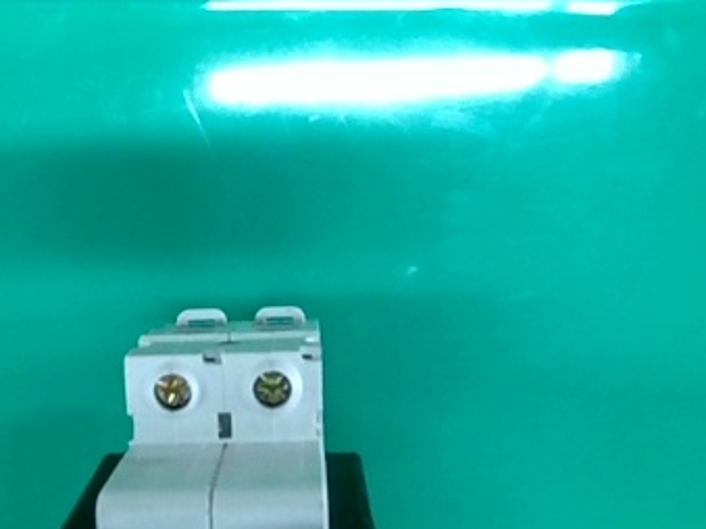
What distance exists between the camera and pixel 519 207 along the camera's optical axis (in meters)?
0.204

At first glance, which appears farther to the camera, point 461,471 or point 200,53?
point 461,471

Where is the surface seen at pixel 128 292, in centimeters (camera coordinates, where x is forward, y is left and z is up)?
(20.1, 5.7, -0.7)

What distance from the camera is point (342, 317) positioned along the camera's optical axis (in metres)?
0.205

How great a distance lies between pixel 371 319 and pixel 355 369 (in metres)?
0.014

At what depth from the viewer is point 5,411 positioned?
8.03 inches

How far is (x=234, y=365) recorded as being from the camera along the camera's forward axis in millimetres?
142

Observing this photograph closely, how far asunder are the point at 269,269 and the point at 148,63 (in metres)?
0.059

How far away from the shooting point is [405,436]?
211 mm

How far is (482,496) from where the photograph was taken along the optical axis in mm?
216

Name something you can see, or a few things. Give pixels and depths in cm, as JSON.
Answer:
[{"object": "circuit breaker", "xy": [219, 448], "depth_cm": 14.0}]

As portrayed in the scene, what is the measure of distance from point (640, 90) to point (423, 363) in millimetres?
86

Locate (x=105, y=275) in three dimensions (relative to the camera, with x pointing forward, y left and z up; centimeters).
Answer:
(20.0, 6.3, -0.3)

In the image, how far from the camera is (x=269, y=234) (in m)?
0.201

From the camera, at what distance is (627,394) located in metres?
0.214

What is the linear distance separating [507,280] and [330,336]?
46 millimetres
